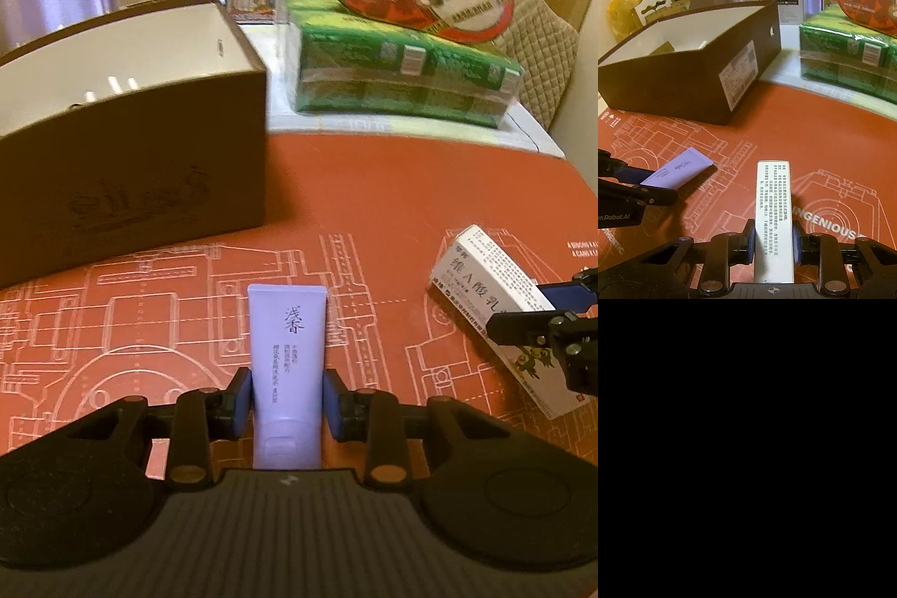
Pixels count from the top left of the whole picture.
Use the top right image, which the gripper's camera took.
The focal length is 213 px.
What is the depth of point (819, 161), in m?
0.236
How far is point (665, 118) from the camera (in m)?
0.310
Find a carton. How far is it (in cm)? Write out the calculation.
Position in the image: (773, 205)
Edges: (755, 221), (792, 221)
Apparent size = 792 - 755 = 37 px
Actual size: about 2.3 cm
Distance from the camera = focal length * actual size / apparent size = 213 * 2.3 / 37 = 13.2 cm
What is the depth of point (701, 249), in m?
0.086
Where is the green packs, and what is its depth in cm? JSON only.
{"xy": [887, 72], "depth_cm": 24.1}
